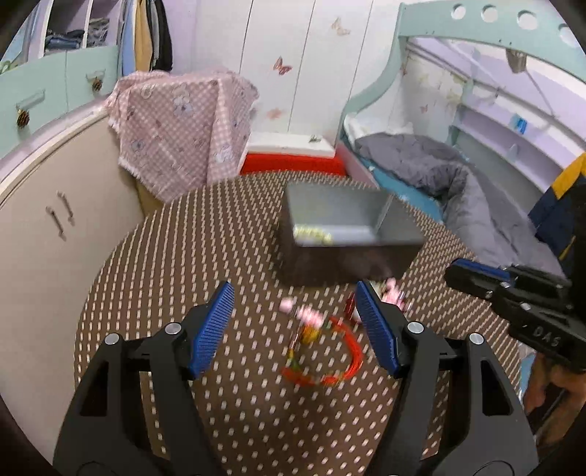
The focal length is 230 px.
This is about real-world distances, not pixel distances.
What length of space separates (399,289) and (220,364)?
0.203 meters

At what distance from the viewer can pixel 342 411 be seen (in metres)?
0.132

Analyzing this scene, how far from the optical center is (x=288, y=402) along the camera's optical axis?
0.136m

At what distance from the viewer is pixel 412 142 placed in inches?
51.34

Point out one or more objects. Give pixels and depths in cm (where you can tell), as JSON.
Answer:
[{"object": "pale green bead bracelet", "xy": [311, 234]}, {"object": "grey metal box", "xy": [344, 237]}, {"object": "dotted round table", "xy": [184, 264], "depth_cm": 22.1}, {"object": "red cord bracelet", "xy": [330, 363]}, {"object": "pink checked cloth", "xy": [184, 127], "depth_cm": 73.8}, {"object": "grey blanket", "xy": [457, 183], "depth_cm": 85.6}]

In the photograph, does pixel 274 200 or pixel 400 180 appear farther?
pixel 400 180

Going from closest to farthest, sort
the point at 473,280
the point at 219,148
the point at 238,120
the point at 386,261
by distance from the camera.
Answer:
1. the point at 473,280
2. the point at 386,261
3. the point at 219,148
4. the point at 238,120

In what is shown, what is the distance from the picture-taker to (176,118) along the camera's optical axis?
710 mm

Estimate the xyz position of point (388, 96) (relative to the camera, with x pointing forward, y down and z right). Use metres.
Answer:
(1.424, -0.989, 0.721)

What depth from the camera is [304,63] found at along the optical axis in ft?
4.011

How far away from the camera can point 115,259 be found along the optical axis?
20.2cm

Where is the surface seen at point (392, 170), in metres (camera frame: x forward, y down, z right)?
(1.151, -0.309, 0.545)

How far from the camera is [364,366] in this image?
0.540 ft

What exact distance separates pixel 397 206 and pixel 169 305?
273 mm

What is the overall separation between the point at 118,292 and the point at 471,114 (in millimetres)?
2370

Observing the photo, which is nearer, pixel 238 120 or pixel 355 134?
pixel 238 120

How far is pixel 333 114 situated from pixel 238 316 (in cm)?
162.0

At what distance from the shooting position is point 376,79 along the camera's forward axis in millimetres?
1329
